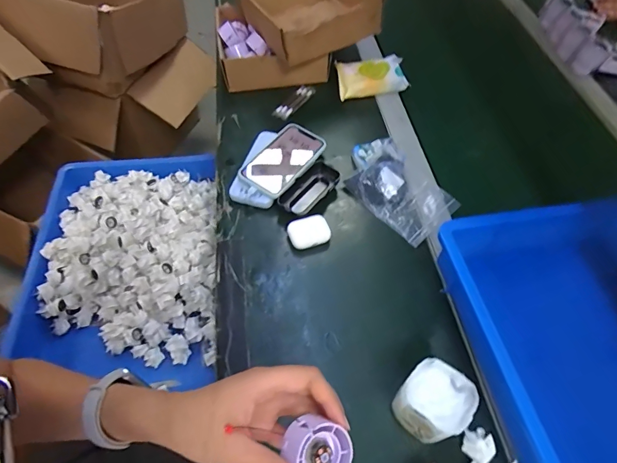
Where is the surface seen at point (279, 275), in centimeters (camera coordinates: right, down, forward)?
(-4.1, 6.0, 53.9)

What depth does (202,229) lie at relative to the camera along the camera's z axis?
0.830 metres

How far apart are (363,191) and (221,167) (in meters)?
0.245

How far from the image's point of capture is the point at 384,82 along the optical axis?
0.750 m

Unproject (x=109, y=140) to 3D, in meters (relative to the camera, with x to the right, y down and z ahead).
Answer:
(-0.707, -0.322, 1.385)

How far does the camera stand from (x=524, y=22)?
104.6cm

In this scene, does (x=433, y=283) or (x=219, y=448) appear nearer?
(x=219, y=448)

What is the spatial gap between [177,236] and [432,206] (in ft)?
1.664

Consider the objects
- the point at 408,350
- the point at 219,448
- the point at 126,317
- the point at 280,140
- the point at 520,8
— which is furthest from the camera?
the point at 520,8

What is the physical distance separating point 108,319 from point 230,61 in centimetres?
53.5

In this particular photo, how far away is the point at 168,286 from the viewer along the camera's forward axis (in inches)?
28.49

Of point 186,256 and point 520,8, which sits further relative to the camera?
point 520,8

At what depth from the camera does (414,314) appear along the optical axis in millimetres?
527

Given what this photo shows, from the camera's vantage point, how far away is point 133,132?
1.365 m

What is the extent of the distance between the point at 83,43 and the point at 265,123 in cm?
73.2

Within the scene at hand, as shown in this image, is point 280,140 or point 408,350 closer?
point 408,350

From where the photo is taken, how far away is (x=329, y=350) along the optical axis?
489mm

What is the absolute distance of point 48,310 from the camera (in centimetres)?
71.7

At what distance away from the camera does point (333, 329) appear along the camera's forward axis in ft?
1.649

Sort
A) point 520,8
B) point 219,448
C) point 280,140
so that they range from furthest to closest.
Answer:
point 520,8 → point 280,140 → point 219,448

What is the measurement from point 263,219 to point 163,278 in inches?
10.39

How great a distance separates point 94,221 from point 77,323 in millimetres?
197

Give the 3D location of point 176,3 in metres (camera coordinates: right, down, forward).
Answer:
(-0.442, -0.763, 1.305)
